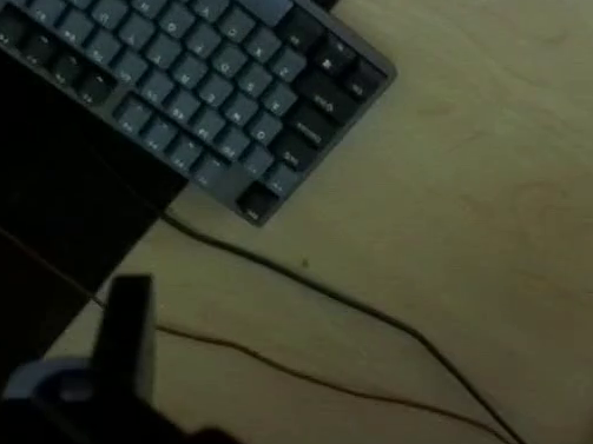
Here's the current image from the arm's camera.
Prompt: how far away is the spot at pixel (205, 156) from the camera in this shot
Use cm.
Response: about 53.0 cm

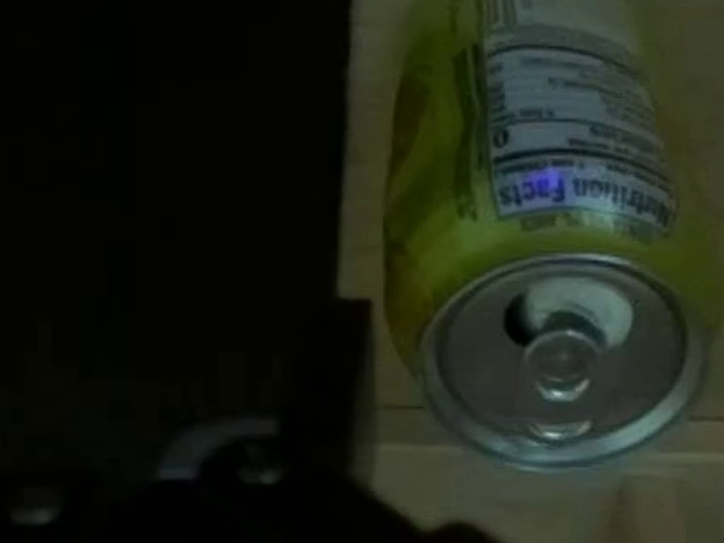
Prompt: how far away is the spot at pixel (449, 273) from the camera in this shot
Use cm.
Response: about 22.8 cm

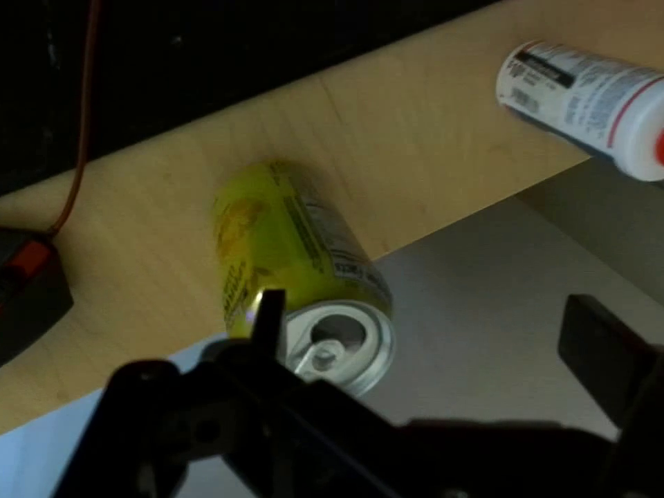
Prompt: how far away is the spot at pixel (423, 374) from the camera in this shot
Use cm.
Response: about 63.7 cm

